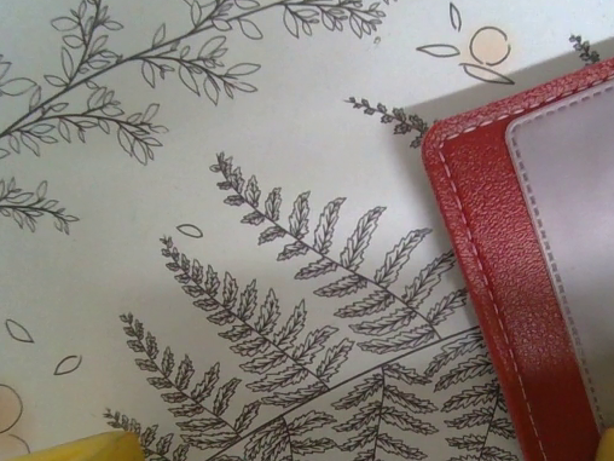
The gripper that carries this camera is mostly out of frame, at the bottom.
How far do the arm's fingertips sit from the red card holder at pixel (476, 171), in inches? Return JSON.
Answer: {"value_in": 2.3}
